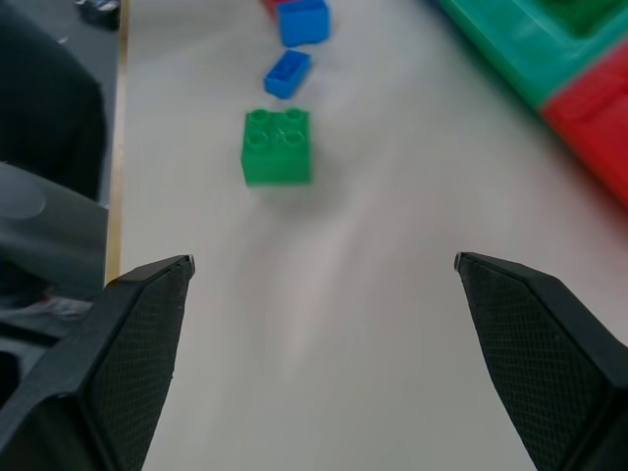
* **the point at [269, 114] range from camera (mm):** 179
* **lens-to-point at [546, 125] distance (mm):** 200
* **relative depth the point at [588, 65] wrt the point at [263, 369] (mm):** 24
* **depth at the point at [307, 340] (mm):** 146
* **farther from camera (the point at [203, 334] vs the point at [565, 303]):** point at [203, 334]
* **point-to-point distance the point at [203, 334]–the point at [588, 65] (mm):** 194
